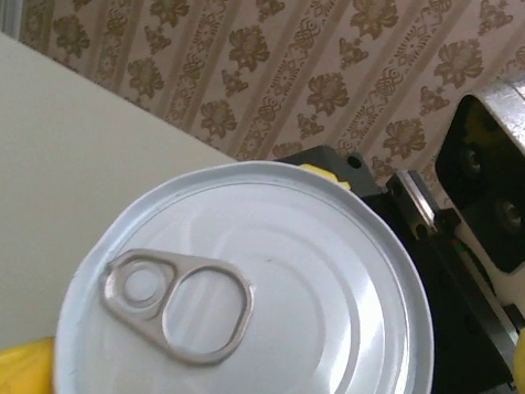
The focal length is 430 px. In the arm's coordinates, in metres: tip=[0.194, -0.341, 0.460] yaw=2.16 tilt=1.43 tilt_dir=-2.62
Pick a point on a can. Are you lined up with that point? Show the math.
Can: pixel (246, 319)
Going straight down, the gripper lands at: (298, 353)
Error right in the picture ≈ -0.015 m
Error up in the picture ≈ -0.001 m
Picture right, in the arm's axes = (cos(yaw), sin(yaw)) = (cos(2.16), sin(2.16)) = (-0.556, 0.831)
Picture up, in the arm's axes = (-sin(yaw), cos(yaw)) = (-0.831, -0.556)
Move = error right · picture right + error up · picture up = -0.015 · (-0.556, 0.831) + (-0.001) · (-0.831, -0.556) = (0.009, -0.012) m
Goal = tip + move = (0.194, -0.341) + (0.009, -0.012) = (0.203, -0.353) m
Distance to move = √(0.009² + (-0.012)²) = 0.015 m
Lined up (within 0.02 m)? 0.015 < 0.02, so yes
